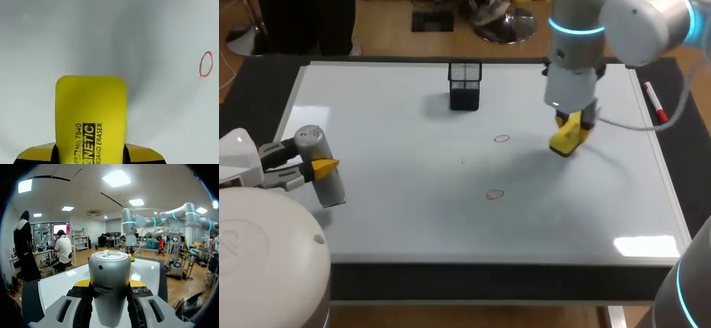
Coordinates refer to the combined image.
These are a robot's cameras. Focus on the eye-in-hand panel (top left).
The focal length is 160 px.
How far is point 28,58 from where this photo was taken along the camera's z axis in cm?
17.7

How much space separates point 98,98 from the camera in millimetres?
97

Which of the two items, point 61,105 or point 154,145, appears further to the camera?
point 154,145

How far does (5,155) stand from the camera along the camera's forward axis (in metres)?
0.17

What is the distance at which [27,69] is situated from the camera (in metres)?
0.18

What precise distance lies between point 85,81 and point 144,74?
0.10 m

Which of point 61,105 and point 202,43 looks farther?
point 202,43

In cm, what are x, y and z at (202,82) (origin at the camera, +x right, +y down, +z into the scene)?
(12.2, 0.1, 18.1)

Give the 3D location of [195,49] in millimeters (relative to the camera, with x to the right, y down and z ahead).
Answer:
(113, -41, 181)

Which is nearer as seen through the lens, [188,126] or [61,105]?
[61,105]

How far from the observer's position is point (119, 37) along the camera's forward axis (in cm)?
17.9

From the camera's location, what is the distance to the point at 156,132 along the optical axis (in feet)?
0.59

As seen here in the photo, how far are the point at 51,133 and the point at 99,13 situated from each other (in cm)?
15.7

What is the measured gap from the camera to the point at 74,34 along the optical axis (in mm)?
178

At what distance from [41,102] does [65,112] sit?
10.1 centimetres

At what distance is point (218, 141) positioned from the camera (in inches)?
7.12

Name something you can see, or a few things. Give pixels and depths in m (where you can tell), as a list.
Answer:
- red ring (206, 63)
- eraser (90, 145): 0.090 m
